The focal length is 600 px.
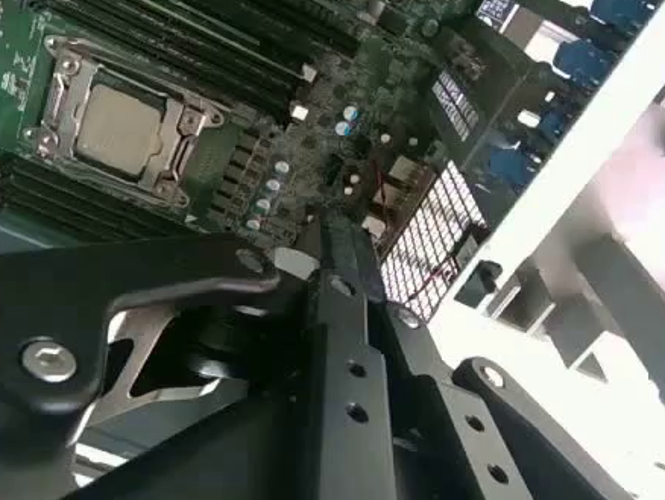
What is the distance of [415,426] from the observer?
10.3cm

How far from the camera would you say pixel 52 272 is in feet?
0.282

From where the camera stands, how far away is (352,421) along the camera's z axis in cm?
8.2

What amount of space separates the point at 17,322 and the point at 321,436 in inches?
1.64

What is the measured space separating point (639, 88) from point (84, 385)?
177 mm

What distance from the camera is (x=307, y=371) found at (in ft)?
0.306

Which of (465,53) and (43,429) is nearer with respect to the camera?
(43,429)

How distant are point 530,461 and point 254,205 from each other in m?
0.279

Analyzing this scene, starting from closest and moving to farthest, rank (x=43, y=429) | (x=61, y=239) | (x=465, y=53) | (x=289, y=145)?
(x=43, y=429) → (x=465, y=53) → (x=289, y=145) → (x=61, y=239)

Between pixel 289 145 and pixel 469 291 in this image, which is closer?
pixel 469 291

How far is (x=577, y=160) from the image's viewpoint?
0.195 metres

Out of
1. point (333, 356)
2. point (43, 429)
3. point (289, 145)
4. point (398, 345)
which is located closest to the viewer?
point (43, 429)

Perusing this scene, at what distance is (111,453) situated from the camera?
0.271 metres

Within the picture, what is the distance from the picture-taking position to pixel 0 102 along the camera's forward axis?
33.1 cm

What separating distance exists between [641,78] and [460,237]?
8.5 cm

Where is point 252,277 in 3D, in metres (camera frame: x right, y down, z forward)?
(-0.015, 0.005, 0.111)

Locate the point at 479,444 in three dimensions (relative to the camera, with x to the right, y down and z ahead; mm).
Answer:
(22, 29, 91)

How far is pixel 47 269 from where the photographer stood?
86 millimetres

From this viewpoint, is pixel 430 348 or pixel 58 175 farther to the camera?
pixel 58 175

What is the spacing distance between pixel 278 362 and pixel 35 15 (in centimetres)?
28.2

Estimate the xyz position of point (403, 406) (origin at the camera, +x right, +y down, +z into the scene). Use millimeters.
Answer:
(13, 28, 109)

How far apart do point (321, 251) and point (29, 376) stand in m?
0.088

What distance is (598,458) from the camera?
1.659 feet
